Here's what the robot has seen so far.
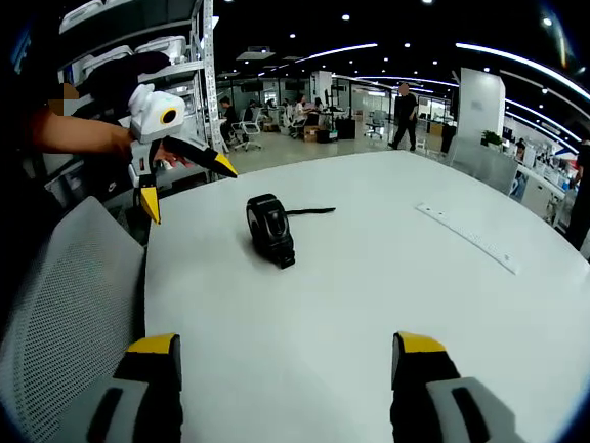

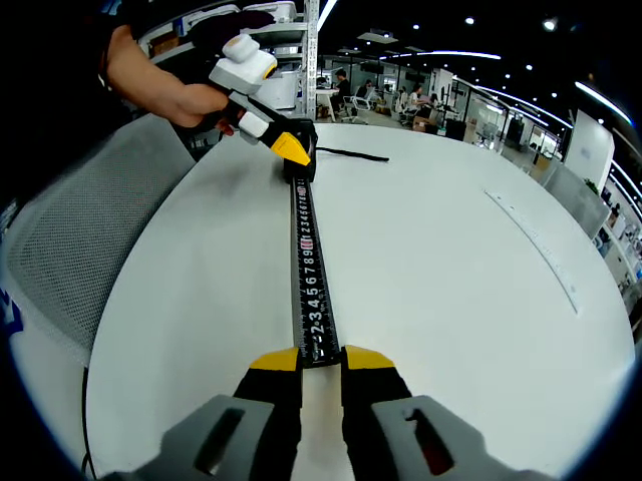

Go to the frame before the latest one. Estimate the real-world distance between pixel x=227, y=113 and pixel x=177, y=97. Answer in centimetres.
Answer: 502.2
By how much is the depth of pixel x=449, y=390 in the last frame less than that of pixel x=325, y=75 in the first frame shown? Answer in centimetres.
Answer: 507.9
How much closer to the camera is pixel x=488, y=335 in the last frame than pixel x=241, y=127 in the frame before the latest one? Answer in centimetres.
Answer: 420.4
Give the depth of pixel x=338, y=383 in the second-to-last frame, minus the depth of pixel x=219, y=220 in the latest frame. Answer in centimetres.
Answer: -5.9
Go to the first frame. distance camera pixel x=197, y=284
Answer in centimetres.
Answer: 28.1
